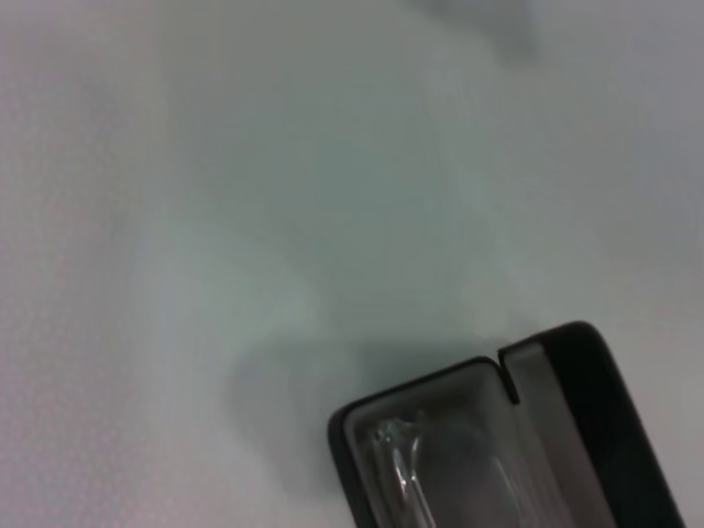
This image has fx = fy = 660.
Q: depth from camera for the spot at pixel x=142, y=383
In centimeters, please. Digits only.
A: 22.9
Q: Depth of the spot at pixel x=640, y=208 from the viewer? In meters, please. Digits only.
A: 0.334
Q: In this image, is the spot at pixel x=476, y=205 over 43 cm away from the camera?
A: No
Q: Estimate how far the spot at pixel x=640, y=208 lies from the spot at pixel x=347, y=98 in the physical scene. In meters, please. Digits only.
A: 0.159
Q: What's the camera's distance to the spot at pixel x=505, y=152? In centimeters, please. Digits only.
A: 31.2
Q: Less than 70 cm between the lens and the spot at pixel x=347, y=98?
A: Yes
